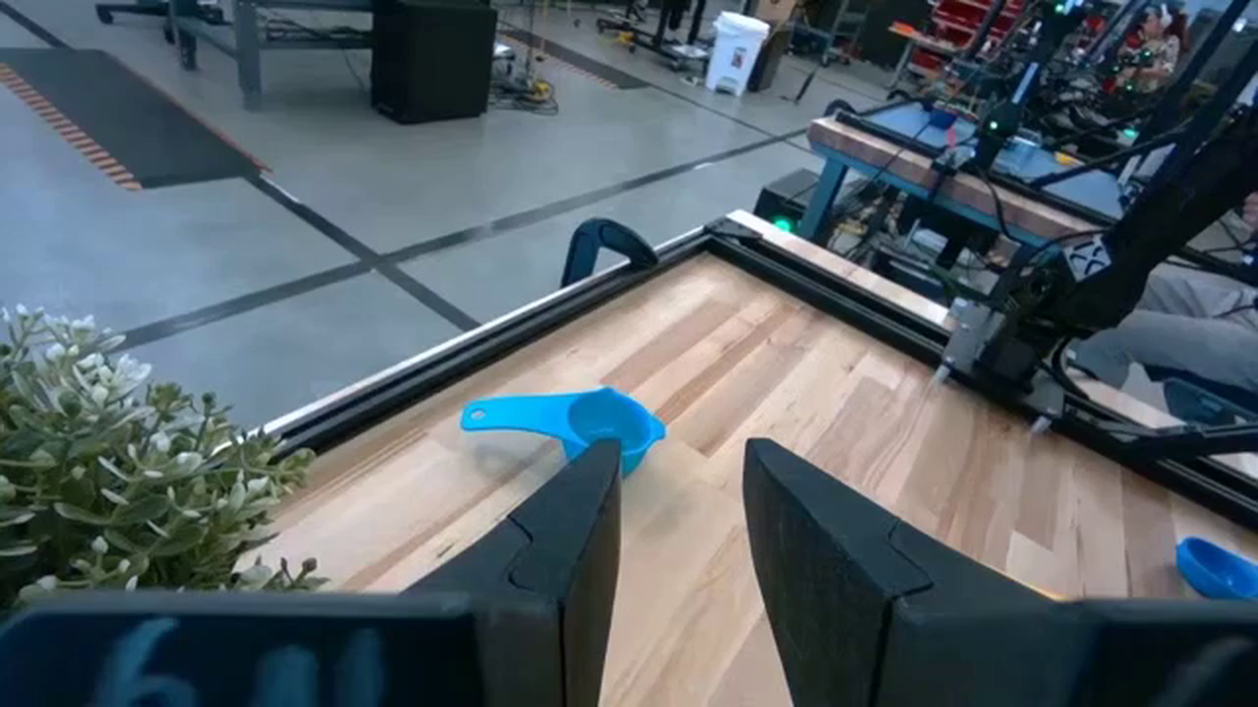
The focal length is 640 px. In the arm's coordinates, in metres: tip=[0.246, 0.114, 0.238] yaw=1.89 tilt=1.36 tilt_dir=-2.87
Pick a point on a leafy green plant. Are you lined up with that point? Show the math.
Leafy green plant: at (142, 489)
Spot straight below the gripper: below the picture
Gap right in the picture ≈ -0.111 m
Gap up in the picture ≈ 0.021 m
Picture right, in the arm's axes = (cos(yaw), sin(yaw)) = (cos(1.89), sin(1.89)) = (-0.314, 0.949)
Picture up, in the arm's axes = (-sin(yaw), cos(yaw)) = (-0.949, -0.314)
Move = gap right × picture right + gap up × picture up = -0.111 × (-0.314, 0.949) + 0.021 × (-0.949, -0.314) = (0.015, -0.112) m
Target = tip + move = (0.246, 0.114) + (0.015, -0.112) = (0.261, 0.002) m
Distance to move = √(0.015² + (-0.112)²) = 0.113 m
Lined up (within 0.02 m)? 0.113 ≥ 0.02, so no
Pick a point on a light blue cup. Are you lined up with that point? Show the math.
Light blue cup: at (592, 415)
Spot straight below the gripper: below the picture
Gap right in the picture ≈ 0.008 m
Gap up in the picture ≈ 0.286 m
Picture right, in the arm's axes = (cos(yaw), sin(yaw)) = (cos(1.89), sin(1.89)) = (-0.314, 0.949)
Picture up, in the arm's axes = (-sin(yaw), cos(yaw)) = (-0.949, -0.314)
Move = gap right × picture right + gap up × picture up = 0.008 × (-0.314, 0.949) + 0.286 × (-0.949, -0.314) = (-0.274, -0.082) m
Target = tip + move = (0.246, 0.114) + (-0.274, -0.082) = (-0.028, 0.032) m
Distance to move = √((-0.274)² + (-0.082)²) = 0.286 m
Lined up (within 0.02 m)? 0.286 ≥ 0.02, so no
